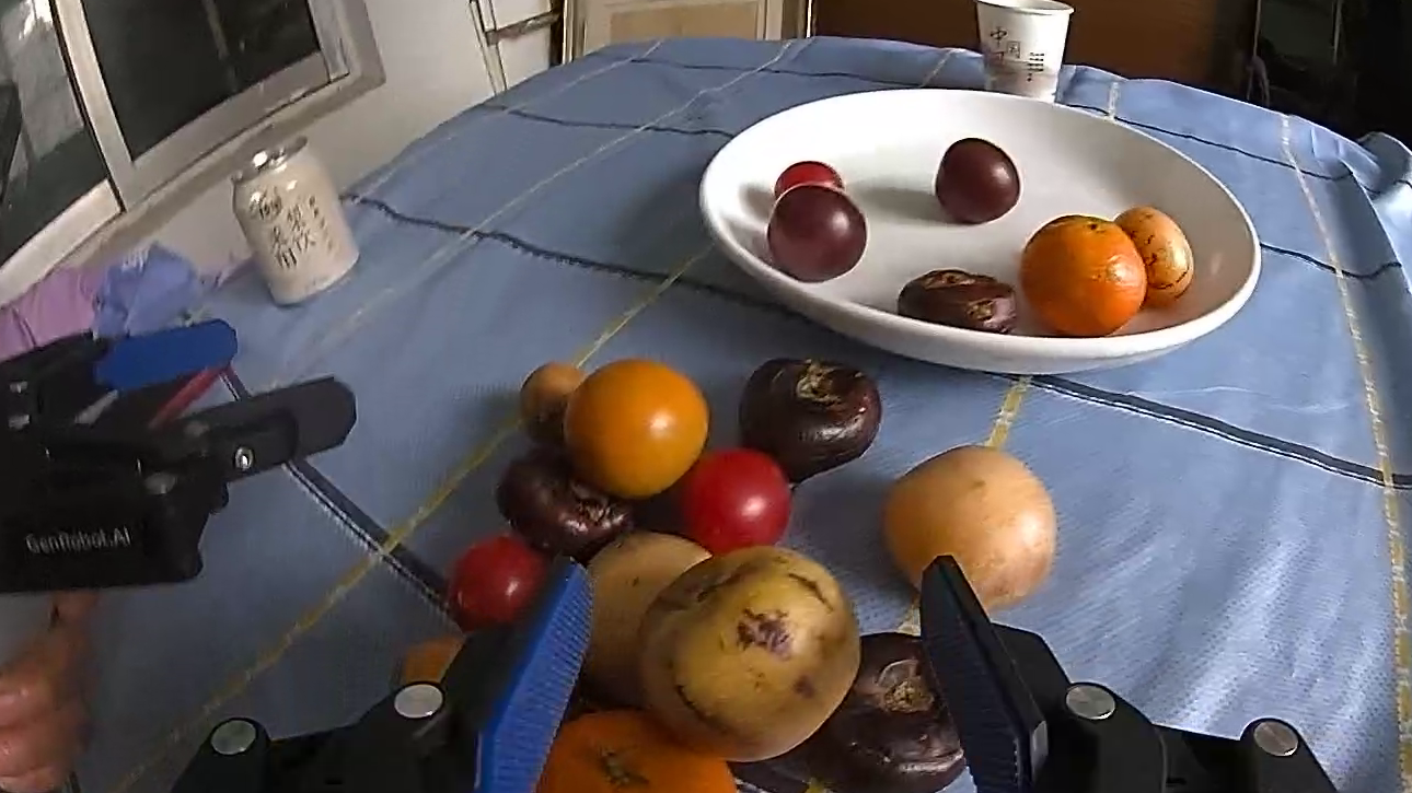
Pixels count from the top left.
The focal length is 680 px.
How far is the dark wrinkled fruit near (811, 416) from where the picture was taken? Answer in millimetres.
200 mm
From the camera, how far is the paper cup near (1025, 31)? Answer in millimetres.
396 mm
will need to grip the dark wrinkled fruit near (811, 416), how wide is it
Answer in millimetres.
43 mm
